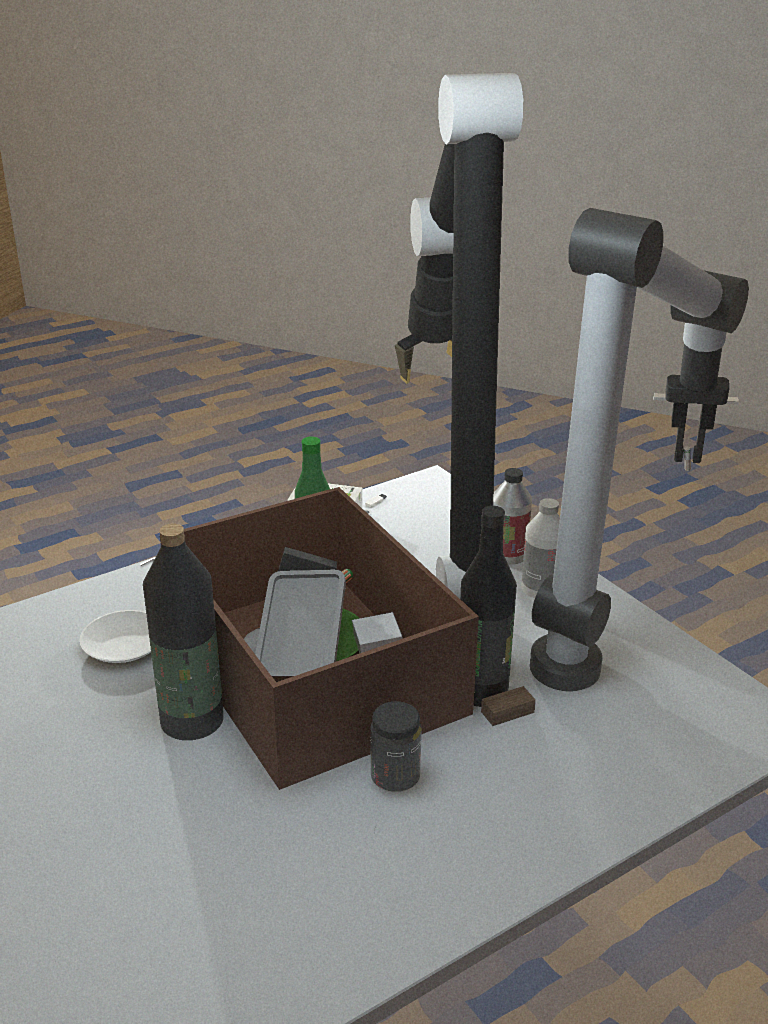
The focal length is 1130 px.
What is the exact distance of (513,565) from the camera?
1916 mm

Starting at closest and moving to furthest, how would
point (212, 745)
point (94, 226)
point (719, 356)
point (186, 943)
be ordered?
point (186, 943), point (212, 745), point (719, 356), point (94, 226)

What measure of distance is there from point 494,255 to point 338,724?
0.642 m

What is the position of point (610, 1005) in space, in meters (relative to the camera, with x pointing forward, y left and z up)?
(2.154, -0.432, -0.941)

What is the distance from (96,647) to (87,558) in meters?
1.835

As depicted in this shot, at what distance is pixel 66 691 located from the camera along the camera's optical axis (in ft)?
5.343

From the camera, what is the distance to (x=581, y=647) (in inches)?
63.82

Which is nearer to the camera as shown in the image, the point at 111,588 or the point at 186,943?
the point at 186,943

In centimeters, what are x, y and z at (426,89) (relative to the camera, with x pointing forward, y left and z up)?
(411.9, -15.5, 154.1)

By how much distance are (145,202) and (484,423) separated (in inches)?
143.73

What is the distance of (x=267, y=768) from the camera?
4.869ft

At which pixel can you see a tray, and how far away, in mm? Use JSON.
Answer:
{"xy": [300, 621], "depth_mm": 1586}

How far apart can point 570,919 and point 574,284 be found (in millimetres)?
2592

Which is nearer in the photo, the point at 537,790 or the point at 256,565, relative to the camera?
the point at 537,790

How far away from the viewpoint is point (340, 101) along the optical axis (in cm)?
426.7

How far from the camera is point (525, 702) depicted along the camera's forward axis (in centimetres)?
157.6

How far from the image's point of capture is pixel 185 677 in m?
1.485

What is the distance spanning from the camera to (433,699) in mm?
1533
